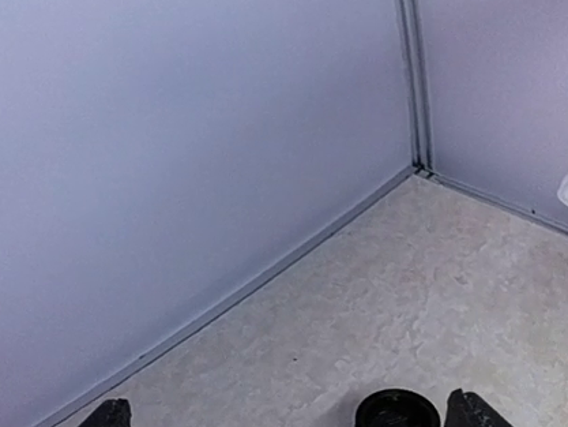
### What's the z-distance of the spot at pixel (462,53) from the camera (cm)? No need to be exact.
75

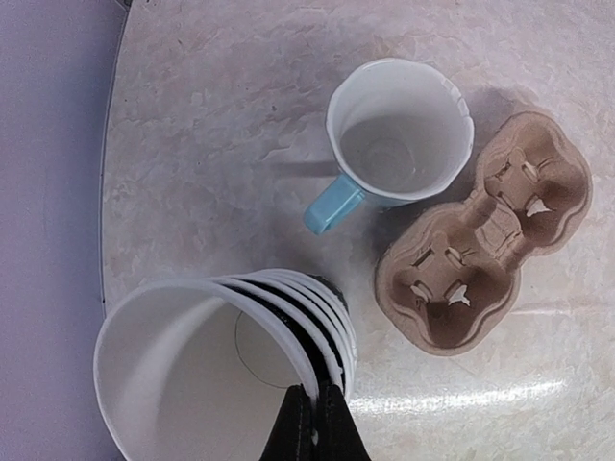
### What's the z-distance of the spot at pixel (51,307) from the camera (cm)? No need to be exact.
28

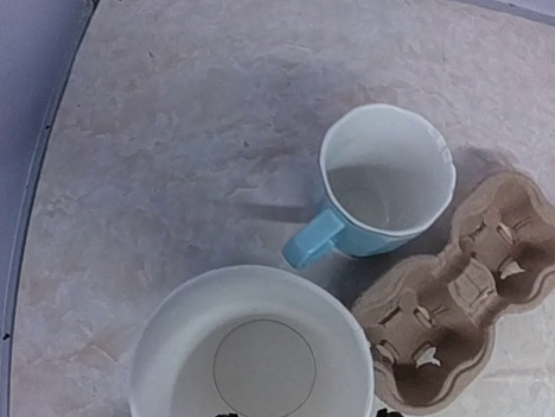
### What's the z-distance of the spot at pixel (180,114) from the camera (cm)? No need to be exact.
38

